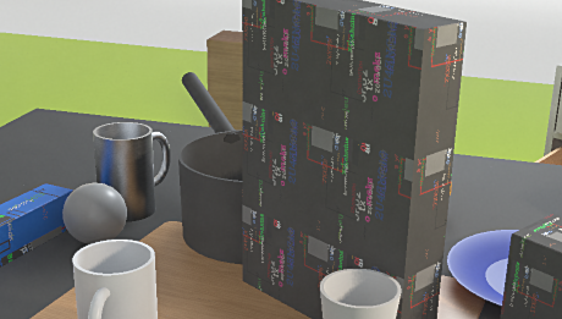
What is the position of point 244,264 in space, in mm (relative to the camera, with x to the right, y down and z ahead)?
(-36, 106, 852)

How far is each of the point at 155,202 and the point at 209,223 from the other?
175mm

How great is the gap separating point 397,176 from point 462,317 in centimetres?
20.5

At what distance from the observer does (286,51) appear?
736mm

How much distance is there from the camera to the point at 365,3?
0.715 meters

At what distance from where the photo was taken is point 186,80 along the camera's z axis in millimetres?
1133

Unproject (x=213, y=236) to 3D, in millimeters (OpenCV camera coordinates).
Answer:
(-71, 81, 897)

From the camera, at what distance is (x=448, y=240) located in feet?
3.149

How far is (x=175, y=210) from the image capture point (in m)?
1.027

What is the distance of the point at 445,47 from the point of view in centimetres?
64.2

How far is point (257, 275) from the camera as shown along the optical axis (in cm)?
84.1

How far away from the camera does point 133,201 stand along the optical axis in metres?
0.988

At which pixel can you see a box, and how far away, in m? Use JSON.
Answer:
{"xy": [347, 148], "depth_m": 0.706}
